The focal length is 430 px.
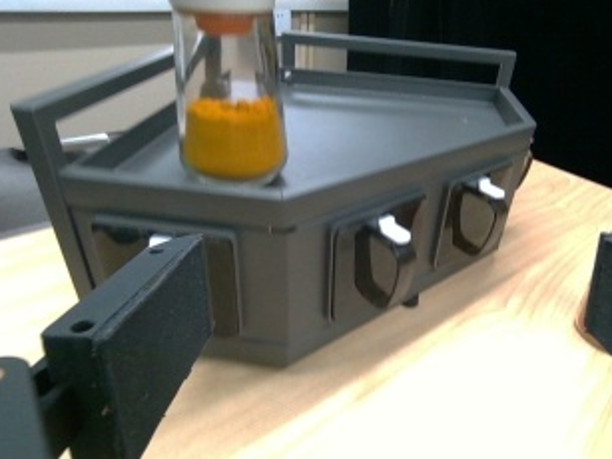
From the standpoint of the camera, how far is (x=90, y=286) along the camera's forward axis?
248 mm

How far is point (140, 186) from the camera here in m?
0.211

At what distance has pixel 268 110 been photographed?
0.742ft

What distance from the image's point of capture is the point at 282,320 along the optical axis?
0.240 meters

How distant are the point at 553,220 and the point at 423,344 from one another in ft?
0.821

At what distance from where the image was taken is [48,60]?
133.1 cm

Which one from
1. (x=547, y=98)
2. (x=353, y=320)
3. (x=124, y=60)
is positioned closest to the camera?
(x=353, y=320)

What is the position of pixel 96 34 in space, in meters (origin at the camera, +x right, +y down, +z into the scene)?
(-0.618, -0.579, 1.352)

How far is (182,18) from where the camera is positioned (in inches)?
8.12

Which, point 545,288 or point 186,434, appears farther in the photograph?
point 545,288

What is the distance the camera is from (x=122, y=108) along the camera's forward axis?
1.504 metres

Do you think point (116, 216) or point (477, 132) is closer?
point (116, 216)

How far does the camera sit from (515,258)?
37.3cm

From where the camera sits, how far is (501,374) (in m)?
0.262

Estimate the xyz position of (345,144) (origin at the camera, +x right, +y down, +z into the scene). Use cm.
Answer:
(2.9, -6.1, 31.0)

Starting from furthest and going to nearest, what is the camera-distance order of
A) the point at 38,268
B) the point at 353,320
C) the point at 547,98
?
the point at 547,98 → the point at 38,268 → the point at 353,320

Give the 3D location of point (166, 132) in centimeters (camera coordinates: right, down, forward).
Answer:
(-9.6, -6.7, 31.2)

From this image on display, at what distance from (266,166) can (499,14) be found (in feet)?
4.143

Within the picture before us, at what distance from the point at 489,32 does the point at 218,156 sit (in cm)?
130.3

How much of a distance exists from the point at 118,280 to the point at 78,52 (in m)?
1.524

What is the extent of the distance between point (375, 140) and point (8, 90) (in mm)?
1389

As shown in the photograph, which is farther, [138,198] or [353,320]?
[353,320]

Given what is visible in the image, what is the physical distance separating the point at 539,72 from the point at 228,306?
3.876ft
